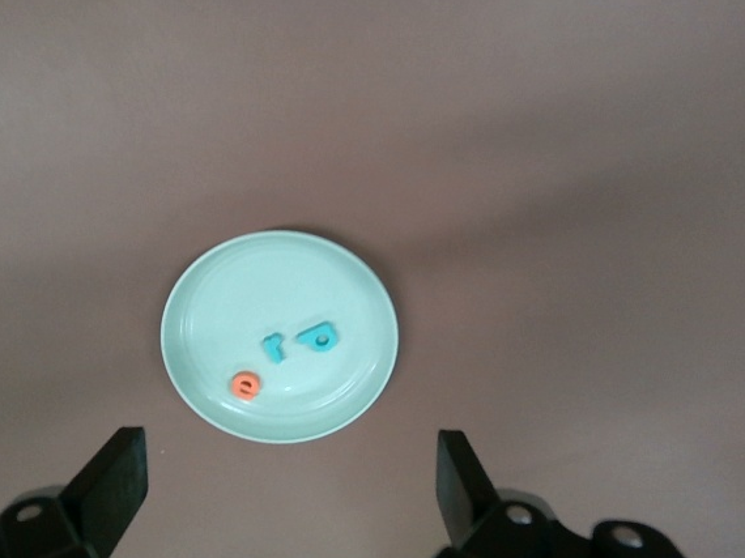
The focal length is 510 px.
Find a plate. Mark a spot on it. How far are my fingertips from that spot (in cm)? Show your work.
Where the fingertips would meet: at (296, 442), depth ≈ 16.4 cm
Plate: at (281, 333), depth ≈ 44.4 cm
Forward = object depth - fingertip depth = 44.4 - 16.4 = 28.0 cm
Right of the fingertips ≈ -3.2 cm
Down from the fingertips ≈ 0.7 cm
Total distance = √(forward² + right² + down²) = √(28.0² + (-3.2)² + 0.7²) = 28.2 cm
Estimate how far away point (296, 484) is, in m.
0.500
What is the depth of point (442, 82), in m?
0.386
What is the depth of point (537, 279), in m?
0.440
